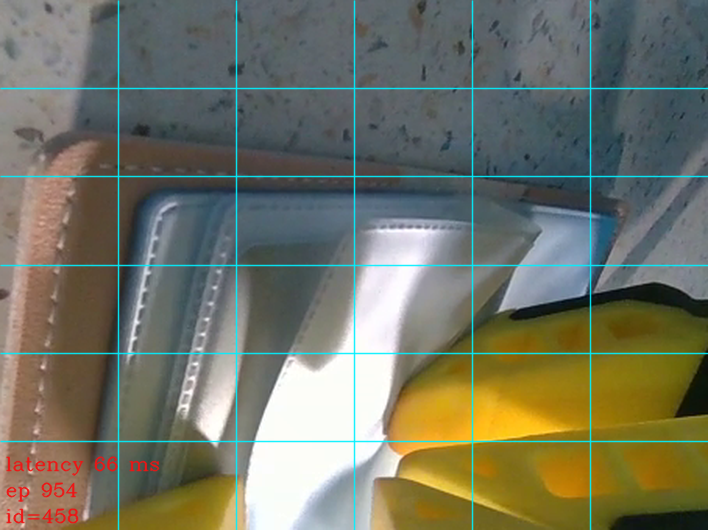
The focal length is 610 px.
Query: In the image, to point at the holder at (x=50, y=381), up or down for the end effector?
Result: up
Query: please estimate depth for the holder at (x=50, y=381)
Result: 7.1 cm
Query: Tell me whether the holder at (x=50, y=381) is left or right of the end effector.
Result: left
